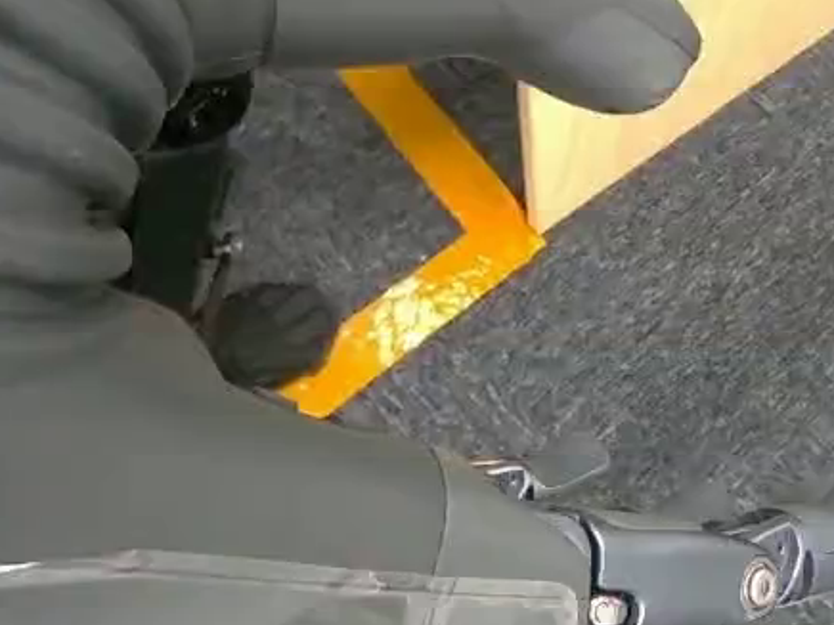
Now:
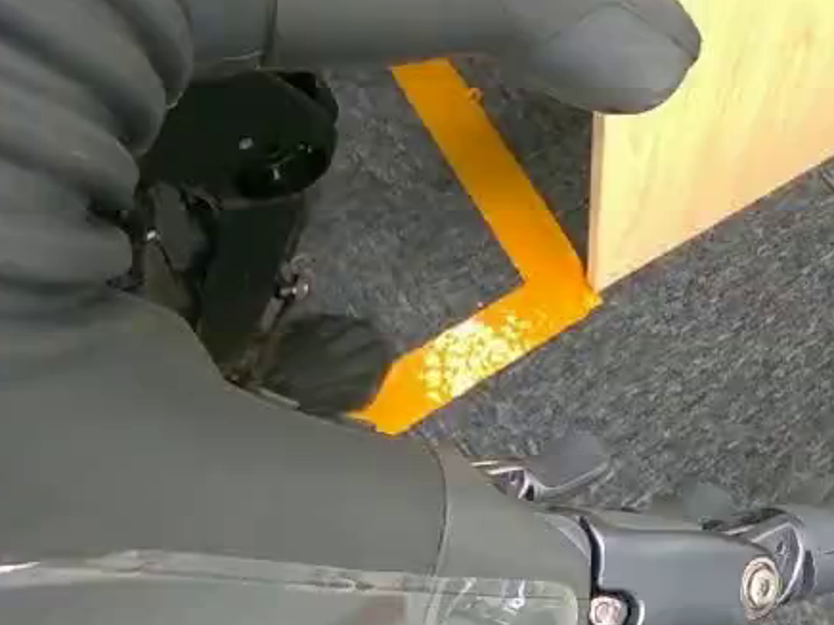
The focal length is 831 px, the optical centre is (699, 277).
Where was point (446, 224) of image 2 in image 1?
[379, 182]
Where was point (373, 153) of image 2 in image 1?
[296, 118]
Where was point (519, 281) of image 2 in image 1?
[460, 231]
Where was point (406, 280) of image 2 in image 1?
[344, 241]
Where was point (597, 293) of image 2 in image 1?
[540, 235]
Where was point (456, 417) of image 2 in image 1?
[411, 371]
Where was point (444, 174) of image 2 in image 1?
[371, 132]
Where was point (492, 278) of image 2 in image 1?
[433, 230]
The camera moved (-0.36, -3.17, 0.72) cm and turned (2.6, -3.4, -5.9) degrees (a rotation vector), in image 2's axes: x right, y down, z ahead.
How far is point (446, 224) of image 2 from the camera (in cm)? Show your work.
Match in image 1: (379, 182)
Lens distortion: small
Corrected for the turn = (379, 182) rotated by (-2.6, 3.4, 5.9) degrees = (445, 192)
Disparity in y = 192 − 224 = -32 px
Pixels from centre = 192 − 277 = -85 px
Depth = (focal length × move down − pixels from centre × move ahead) / disparity = (831 × (-3.17) − (-85) × 0.72) / (-32) = (-2634.27 − (-61.2)) / (-32) = -2573.07 / (-32) = 80.4 cm
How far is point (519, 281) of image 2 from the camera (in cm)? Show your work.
Match in image 1: (460, 231)
Lens distortion: small
Corrected for the turn = (460, 231) rotated by (-2.6, 3.4, 5.9) degrees = (517, 248)
Disparity in y = 248 − 281 = -33 px
Pixels from centre = 248 − 277 = -29 px
Depth = (focal length × move down − pixels from centre × move ahead) / disparity = (831 × (-3.17) − (-29) × 0.72) / (-33) = (-2634.27 − (-20.88)) / (-33) = -2613.39 / (-33) = 79.2 cm
